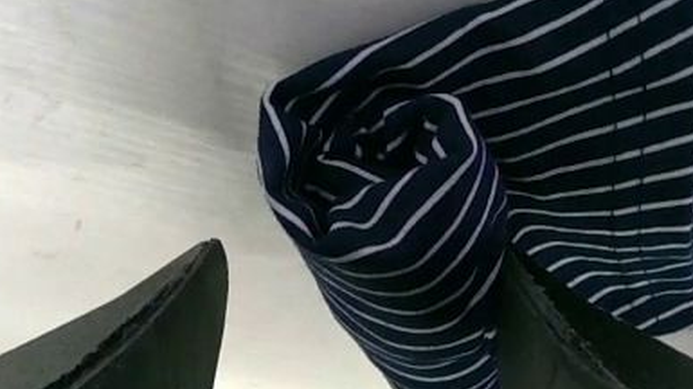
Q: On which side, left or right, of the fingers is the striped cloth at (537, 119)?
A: Right
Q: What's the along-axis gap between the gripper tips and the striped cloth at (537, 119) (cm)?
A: About 2.2 centimetres
